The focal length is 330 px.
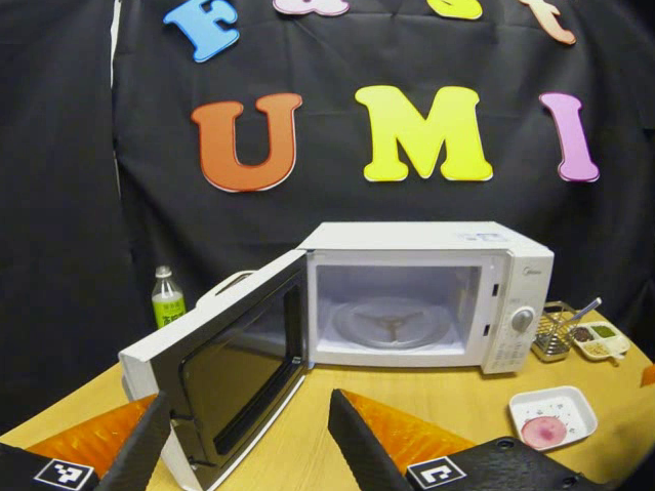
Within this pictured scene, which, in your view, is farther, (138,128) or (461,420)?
(138,128)

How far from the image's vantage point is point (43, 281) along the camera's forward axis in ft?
1.886

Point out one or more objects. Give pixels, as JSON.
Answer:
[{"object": "plate", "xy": [551, 416]}]

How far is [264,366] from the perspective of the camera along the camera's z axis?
396mm

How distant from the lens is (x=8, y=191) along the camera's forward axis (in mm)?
487

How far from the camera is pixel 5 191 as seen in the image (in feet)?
1.575

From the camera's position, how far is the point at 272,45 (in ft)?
2.418

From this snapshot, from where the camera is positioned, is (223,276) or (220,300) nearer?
(220,300)

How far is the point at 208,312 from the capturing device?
10.13 inches

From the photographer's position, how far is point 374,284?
653 mm

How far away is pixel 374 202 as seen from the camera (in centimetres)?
78.9

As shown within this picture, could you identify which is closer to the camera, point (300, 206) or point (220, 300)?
point (220, 300)

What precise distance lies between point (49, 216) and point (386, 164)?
85.2cm

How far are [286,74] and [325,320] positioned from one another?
0.692m

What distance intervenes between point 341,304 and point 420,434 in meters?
0.558

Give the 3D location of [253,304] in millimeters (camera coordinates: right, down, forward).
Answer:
(-72, 68, 315)

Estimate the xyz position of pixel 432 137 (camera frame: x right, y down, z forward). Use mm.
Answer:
(271, -299, 751)

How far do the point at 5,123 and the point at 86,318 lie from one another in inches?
25.12
